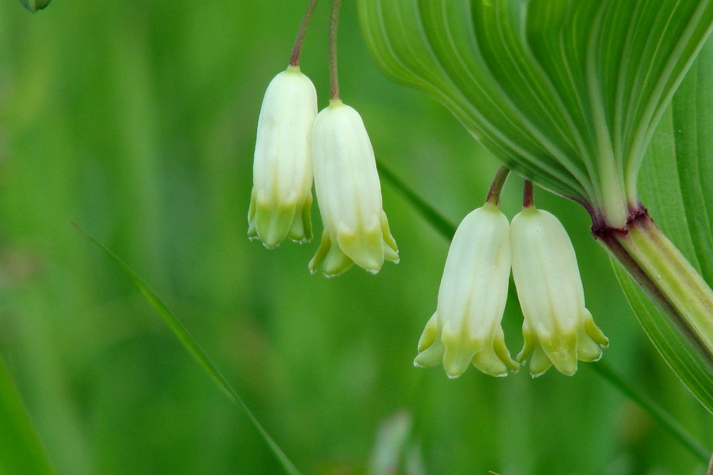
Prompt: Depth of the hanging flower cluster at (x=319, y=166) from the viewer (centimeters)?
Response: 15 cm

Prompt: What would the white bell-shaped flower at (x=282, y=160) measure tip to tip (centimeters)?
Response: 2 cm

